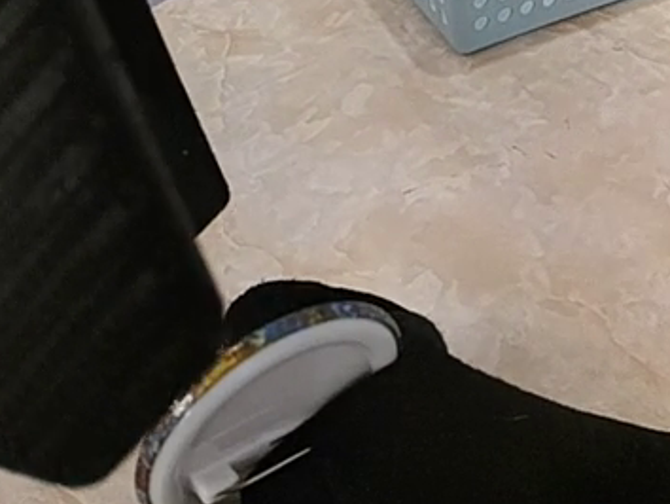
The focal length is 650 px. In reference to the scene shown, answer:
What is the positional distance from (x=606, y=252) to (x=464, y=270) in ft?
0.212

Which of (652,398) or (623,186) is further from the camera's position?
(623,186)

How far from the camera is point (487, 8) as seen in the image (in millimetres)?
322

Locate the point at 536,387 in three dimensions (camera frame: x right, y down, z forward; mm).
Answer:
(80, 54, 244)

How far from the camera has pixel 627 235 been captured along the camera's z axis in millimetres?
270

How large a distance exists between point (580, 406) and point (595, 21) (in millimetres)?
235

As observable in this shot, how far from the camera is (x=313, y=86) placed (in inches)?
14.32

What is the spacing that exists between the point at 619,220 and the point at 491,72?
116 mm

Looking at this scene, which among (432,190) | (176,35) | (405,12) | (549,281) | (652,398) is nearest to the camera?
(652,398)

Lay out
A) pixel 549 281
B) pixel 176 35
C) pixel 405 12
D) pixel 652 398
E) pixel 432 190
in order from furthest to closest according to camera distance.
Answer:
pixel 176 35
pixel 405 12
pixel 432 190
pixel 549 281
pixel 652 398

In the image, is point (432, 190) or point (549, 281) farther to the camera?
point (432, 190)

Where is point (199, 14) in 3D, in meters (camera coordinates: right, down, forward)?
(-0.097, -0.169, 0.433)

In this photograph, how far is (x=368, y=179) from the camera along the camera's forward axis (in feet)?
1.043

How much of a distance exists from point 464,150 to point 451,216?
41 millimetres

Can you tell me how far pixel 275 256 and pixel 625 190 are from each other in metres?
0.170

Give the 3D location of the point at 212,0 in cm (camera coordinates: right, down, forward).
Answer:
(-8.9, -18.2, 44.0)

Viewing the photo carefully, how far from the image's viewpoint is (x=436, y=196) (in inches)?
11.96

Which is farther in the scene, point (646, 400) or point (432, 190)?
point (432, 190)

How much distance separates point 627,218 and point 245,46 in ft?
0.842

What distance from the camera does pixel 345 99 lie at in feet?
1.156

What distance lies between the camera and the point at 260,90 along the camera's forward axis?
372mm

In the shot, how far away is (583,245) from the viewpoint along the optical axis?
0.894ft

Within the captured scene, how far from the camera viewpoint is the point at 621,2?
1.155ft
